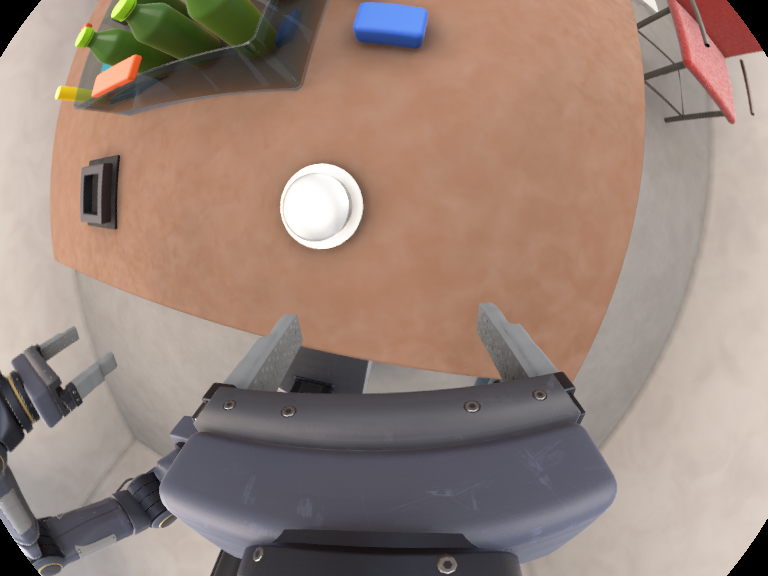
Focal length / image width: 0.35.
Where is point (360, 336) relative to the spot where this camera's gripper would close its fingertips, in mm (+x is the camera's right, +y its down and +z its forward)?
(-34, 43, 193)

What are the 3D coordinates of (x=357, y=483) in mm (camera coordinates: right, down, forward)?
(-5, 40, 45)

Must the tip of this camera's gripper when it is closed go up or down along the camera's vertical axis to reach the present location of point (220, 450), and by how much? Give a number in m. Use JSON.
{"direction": "down", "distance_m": 0.019}

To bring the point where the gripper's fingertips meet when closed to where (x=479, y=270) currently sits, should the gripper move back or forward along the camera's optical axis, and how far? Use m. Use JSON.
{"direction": "forward", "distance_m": 0.155}

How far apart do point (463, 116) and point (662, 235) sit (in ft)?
6.004

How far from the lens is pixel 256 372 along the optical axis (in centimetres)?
10.5

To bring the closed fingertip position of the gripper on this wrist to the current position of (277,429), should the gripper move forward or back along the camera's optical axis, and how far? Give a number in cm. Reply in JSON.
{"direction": "back", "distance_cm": 10.2}

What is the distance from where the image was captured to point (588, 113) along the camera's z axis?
0.235 meters

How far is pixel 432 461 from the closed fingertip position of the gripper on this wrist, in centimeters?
11.4

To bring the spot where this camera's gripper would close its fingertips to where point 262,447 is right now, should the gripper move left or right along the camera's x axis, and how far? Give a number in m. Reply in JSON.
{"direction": "left", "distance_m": 0.032}

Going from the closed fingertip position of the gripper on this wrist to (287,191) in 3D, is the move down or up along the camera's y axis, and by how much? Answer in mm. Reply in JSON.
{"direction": "up", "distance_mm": 127}

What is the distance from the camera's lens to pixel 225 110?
0.859ft

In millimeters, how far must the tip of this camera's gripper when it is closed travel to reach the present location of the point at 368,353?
214

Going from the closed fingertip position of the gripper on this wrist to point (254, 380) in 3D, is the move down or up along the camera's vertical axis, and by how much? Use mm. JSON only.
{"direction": "down", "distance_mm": 18}

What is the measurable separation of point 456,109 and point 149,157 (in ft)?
1.512

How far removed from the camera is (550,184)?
0.276m

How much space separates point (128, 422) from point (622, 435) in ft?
17.482

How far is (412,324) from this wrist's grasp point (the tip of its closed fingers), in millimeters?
188

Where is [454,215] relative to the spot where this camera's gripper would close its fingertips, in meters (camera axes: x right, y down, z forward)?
(0.079, -0.106, 0.136)

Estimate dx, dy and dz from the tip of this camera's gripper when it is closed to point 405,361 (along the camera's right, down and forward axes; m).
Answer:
(0.028, 0.080, 0.203)
